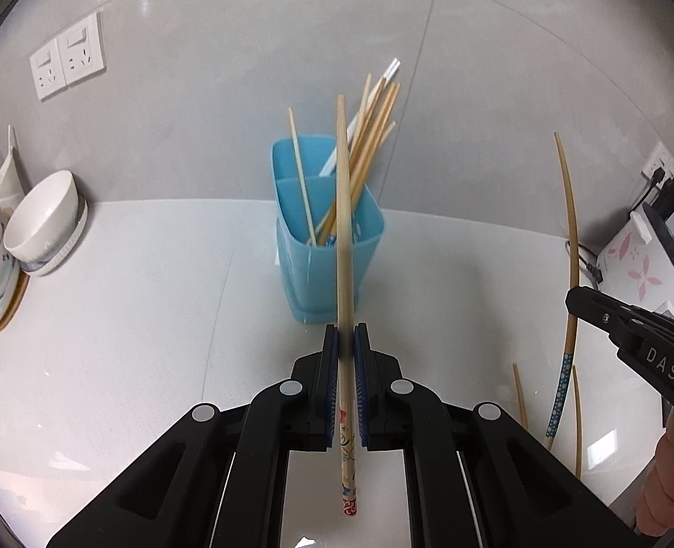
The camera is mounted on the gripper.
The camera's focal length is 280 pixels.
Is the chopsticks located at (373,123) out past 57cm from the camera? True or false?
false
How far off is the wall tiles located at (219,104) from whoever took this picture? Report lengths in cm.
27cm
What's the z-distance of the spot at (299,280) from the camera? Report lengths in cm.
25cm
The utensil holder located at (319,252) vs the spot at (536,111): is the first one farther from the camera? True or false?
false
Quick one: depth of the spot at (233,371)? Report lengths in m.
0.27m
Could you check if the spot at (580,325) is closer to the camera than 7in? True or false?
false
